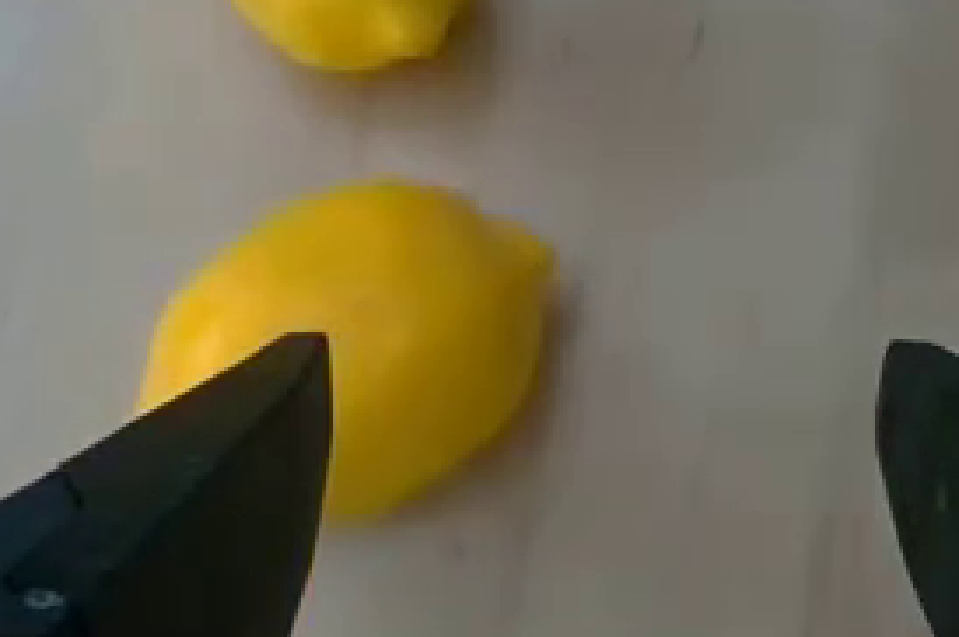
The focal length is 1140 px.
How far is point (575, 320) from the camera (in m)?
0.206
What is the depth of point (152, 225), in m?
0.220
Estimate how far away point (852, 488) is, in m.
0.194
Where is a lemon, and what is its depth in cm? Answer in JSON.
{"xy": [379, 264], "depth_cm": 17.1}
